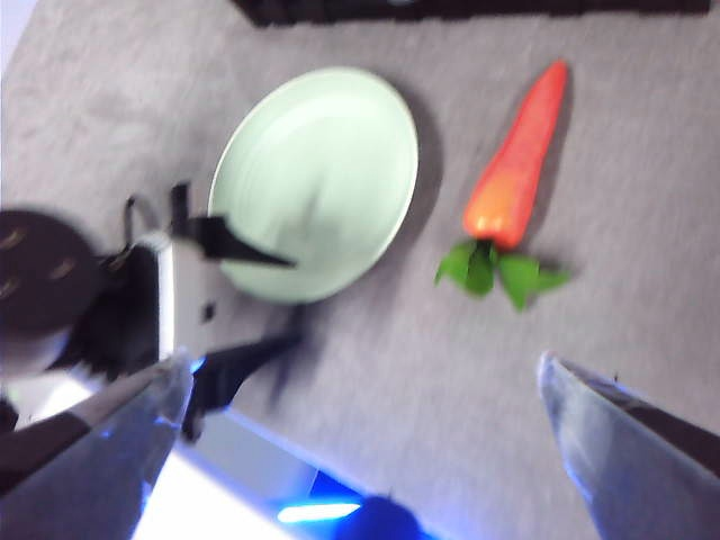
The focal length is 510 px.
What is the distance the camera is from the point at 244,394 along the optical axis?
419mm

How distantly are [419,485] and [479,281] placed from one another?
0.142 m

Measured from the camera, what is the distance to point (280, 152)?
1.531 feet

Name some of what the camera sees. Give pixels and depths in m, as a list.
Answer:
- plate [321,170]: 0.441 m
- carrot [512,170]: 0.334 m

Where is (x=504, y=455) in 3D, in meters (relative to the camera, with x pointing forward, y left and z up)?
(0.322, -0.086, -0.118)

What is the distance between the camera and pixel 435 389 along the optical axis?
35.1 cm

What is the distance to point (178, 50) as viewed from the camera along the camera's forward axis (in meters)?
0.570

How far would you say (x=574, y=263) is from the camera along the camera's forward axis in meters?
0.331

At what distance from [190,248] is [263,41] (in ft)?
1.037

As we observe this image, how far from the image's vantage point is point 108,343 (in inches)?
10.86

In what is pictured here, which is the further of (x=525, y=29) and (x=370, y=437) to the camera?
(x=525, y=29)

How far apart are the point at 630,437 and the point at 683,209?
0.267 meters

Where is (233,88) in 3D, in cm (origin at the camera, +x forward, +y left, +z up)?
(51.6, 13.7, 18.3)

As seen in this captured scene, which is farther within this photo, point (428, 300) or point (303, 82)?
point (303, 82)

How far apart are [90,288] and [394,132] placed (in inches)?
9.78

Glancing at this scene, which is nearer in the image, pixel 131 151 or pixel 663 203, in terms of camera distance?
pixel 663 203

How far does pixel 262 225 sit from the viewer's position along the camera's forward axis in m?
0.455

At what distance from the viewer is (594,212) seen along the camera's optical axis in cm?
33.3
